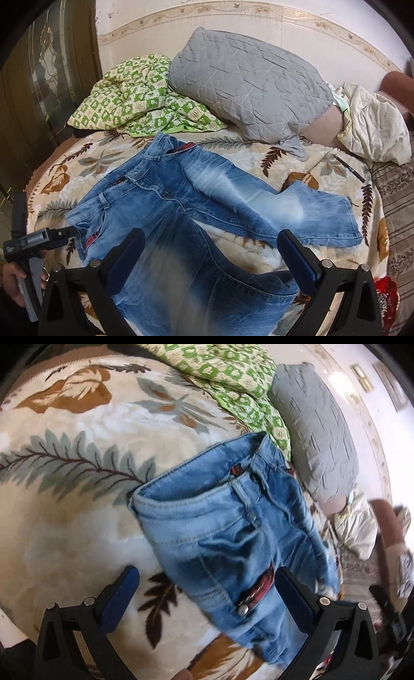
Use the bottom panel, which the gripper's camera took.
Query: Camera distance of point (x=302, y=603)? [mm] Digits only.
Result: 68
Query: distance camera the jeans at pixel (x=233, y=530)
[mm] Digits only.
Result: 151
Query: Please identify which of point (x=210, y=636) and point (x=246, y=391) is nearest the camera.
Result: point (x=210, y=636)
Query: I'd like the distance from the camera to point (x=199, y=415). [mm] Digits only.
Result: 231
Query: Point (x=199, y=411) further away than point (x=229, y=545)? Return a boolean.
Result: True
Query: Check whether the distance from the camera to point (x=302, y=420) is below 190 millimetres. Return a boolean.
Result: False
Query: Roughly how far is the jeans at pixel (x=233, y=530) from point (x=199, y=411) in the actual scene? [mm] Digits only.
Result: 230
